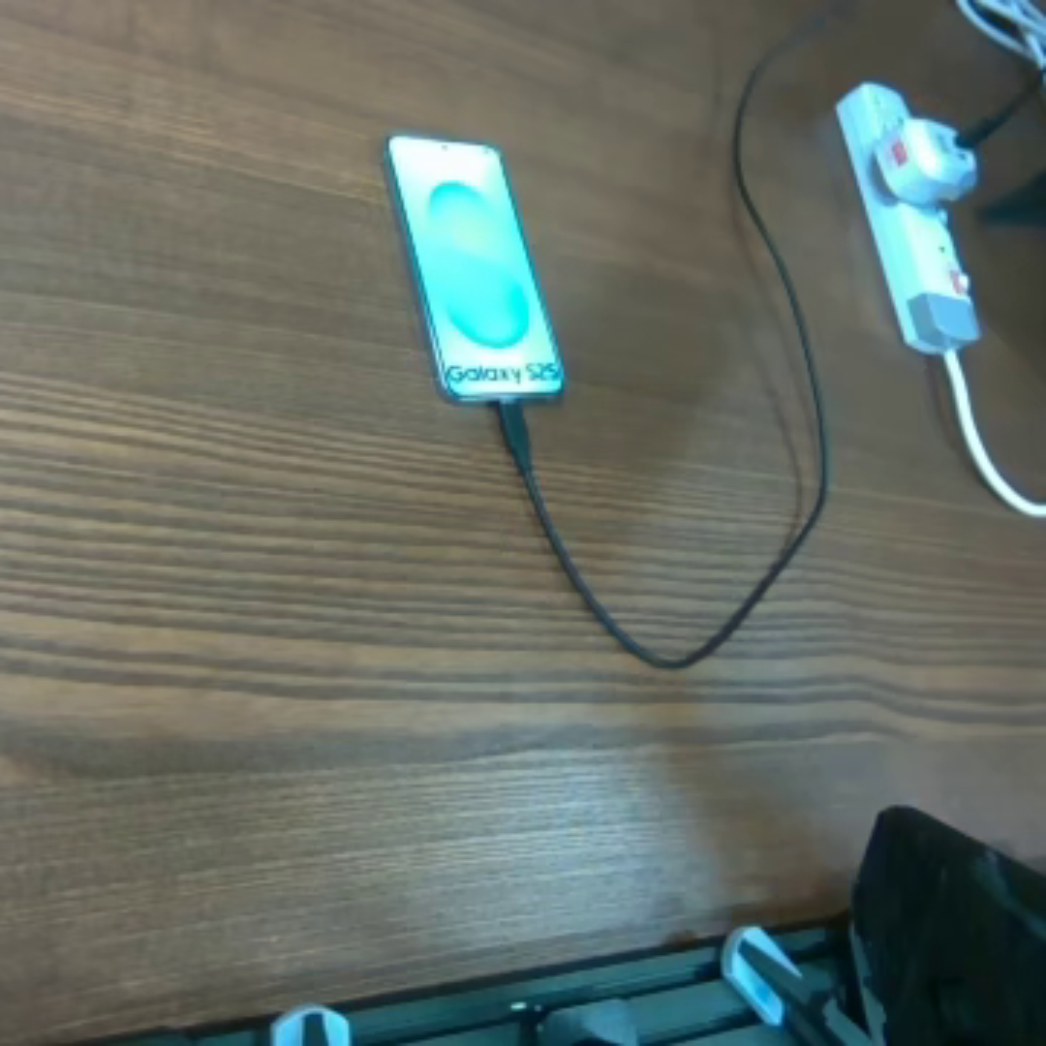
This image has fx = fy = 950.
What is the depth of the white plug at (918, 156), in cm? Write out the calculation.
Real span: about 6.1 cm
Edges: (896, 131), (955, 198)
Span in the image = sqrt((955 - 896)^2 + (198 - 131)^2) = 89 px
Distance = focal length * real span / span in the image = 950 * 6.1 / 89 = 65.1 cm
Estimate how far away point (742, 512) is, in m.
0.51
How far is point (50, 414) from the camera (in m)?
0.36
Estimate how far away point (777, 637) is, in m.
0.50
